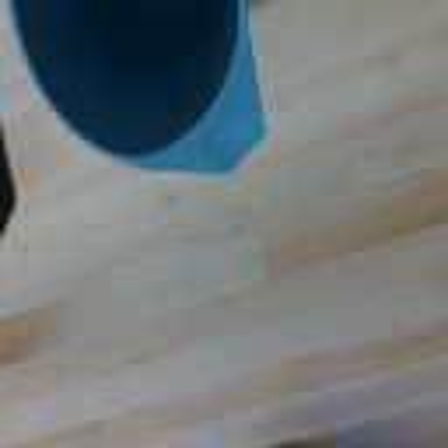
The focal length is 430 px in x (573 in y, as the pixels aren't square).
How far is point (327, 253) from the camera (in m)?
0.318
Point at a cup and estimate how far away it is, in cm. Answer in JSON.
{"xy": [131, 78], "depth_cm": 20.0}
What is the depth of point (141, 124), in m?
0.177
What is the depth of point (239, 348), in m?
0.361
